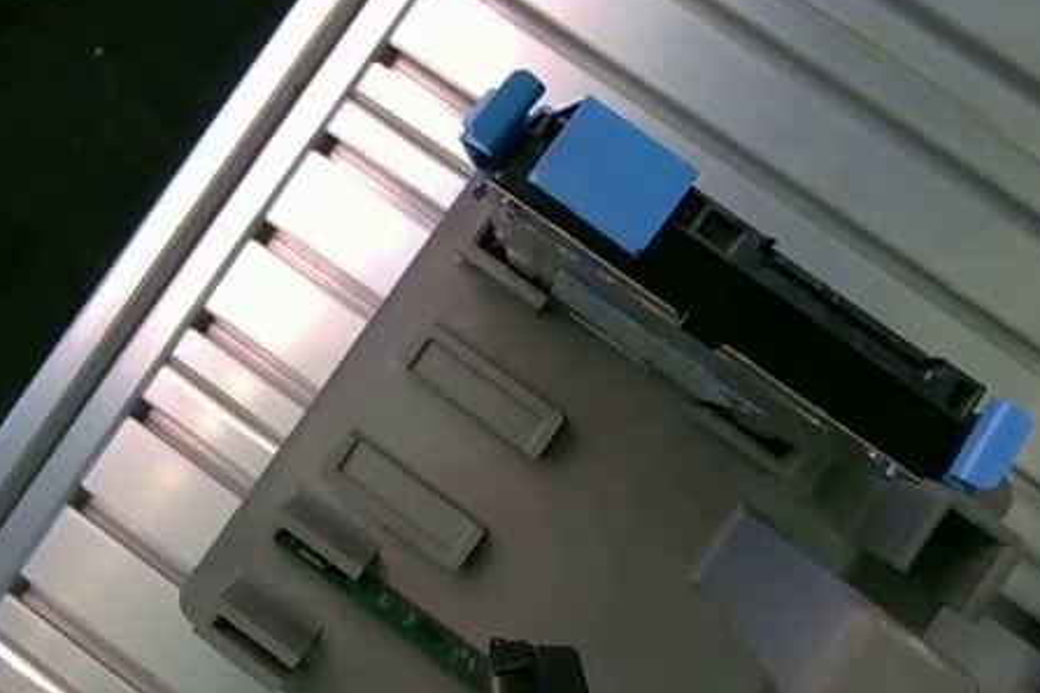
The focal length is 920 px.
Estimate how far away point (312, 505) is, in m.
0.318
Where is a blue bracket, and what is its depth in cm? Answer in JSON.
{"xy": [1001, 431], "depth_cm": 16.3}
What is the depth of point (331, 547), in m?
0.300
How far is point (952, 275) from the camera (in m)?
0.321
